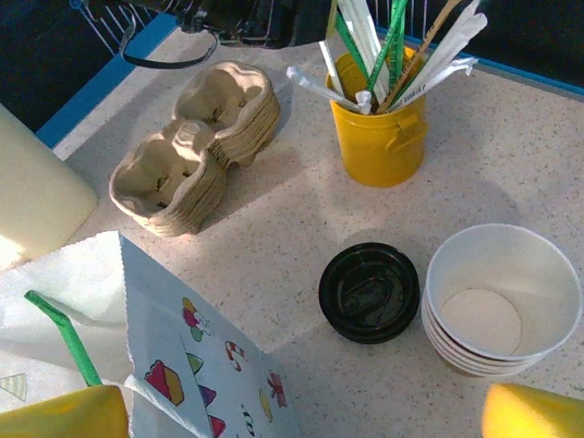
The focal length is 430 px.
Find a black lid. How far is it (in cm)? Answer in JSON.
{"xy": [368, 284], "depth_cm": 39.7}
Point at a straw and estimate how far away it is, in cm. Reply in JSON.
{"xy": [75, 348], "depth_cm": 21.1}
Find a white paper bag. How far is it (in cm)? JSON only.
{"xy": [204, 397], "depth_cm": 19.4}
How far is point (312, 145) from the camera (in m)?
0.521
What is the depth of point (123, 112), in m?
0.632
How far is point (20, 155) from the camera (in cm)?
45.3
